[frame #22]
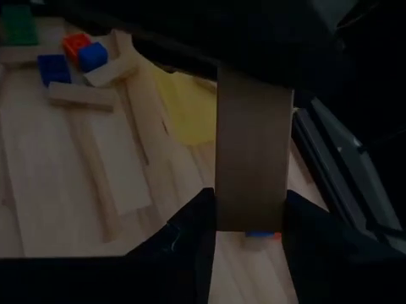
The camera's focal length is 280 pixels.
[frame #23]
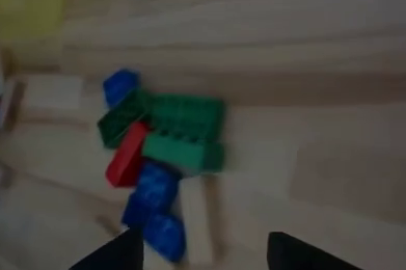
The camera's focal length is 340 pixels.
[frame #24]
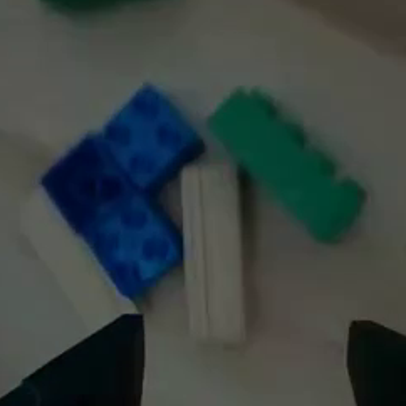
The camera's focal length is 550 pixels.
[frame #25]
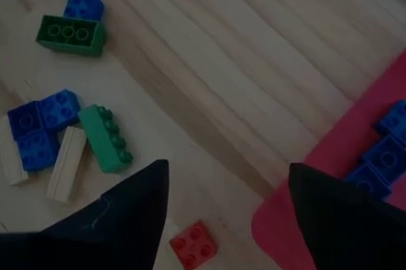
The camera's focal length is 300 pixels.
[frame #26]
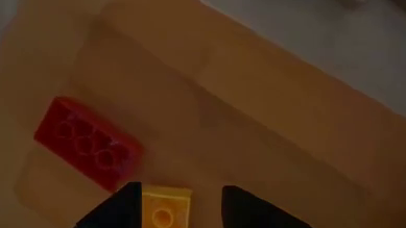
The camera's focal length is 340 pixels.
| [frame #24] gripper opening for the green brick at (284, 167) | 2.4 centimeters |
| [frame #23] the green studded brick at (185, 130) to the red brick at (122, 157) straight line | 6.7 centimeters |
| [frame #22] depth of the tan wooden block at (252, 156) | 9.5 centimeters |
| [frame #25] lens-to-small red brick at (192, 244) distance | 26.3 centimeters |
